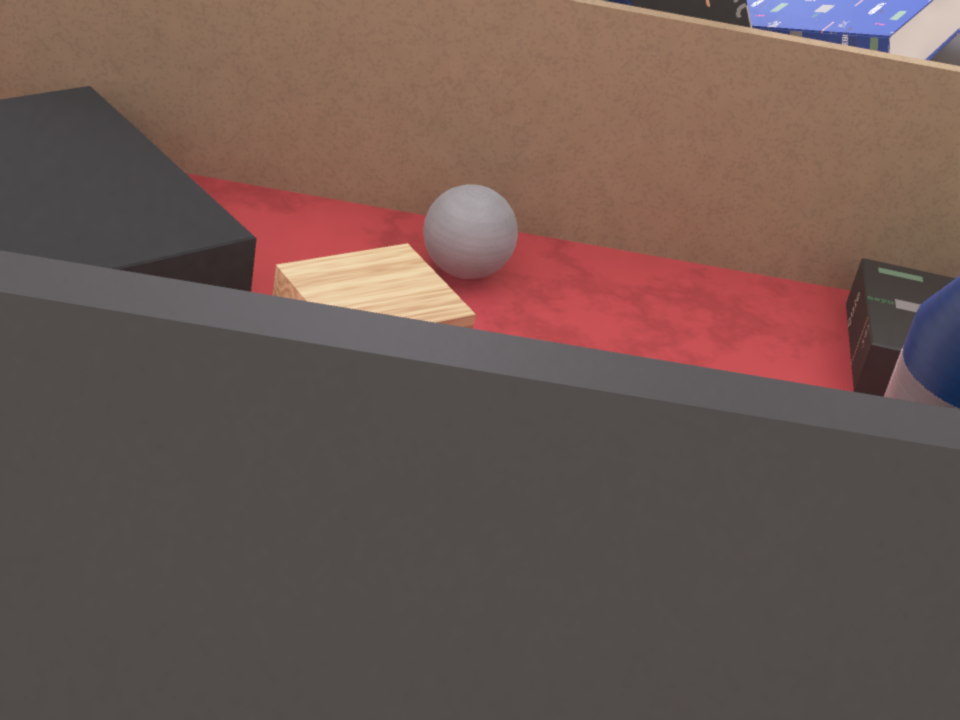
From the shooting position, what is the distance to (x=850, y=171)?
76.1 cm

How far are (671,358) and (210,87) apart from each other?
0.248m

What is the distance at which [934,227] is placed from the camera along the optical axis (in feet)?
2.542

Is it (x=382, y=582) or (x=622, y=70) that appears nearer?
(x=382, y=582)

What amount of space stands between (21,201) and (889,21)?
0.448 metres

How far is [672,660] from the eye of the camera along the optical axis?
49.0cm

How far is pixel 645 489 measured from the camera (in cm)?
45.4

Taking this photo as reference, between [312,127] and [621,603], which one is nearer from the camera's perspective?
[621,603]

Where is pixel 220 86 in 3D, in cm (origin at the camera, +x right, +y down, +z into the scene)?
(-12.1, -12.7, 75.6)

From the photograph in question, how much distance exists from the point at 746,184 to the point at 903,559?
33.4 centimetres

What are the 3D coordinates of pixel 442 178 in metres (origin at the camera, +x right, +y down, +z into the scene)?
(-0.018, -0.087, 0.776)

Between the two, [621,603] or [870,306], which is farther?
[870,306]

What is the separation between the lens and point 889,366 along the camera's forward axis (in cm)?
71.0

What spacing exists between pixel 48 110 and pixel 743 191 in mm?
322

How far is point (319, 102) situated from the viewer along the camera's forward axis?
0.757m

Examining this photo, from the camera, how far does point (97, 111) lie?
2.408 ft

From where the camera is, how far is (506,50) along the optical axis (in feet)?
2.420
